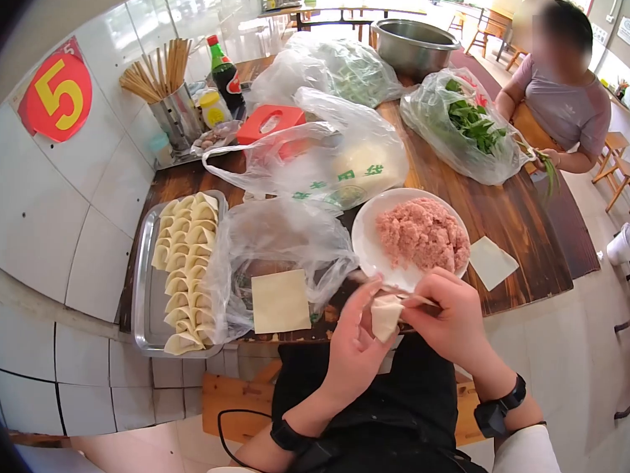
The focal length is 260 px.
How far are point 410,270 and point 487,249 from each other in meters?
0.163

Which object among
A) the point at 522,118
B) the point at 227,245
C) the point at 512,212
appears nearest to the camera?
the point at 227,245

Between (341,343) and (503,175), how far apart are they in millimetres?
477

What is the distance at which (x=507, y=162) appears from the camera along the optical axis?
44.7 cm

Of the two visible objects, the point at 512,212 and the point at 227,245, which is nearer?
the point at 227,245

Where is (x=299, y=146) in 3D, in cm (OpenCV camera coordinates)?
(-3.4, -17.8, 49.2)

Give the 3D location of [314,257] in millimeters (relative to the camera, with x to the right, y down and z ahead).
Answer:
(-1, 32, 393)

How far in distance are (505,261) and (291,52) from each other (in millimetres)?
633

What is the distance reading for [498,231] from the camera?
1.350 feet

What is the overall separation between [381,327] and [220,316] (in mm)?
204

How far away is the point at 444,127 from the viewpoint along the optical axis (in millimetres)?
435

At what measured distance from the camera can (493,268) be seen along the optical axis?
0.376m

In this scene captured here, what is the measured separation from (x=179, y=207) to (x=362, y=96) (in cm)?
48.6

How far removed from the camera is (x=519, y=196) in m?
0.446

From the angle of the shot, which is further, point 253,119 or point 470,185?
point 253,119

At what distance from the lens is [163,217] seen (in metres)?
0.445

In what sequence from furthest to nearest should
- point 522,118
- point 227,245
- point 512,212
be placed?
point 522,118, point 512,212, point 227,245

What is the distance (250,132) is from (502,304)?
1.898 ft

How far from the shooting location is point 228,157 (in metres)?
0.553

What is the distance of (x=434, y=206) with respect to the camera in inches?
14.91

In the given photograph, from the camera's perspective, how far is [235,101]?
2.136 feet

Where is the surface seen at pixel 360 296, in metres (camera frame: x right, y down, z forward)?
(0.051, 0.068, 0.282)
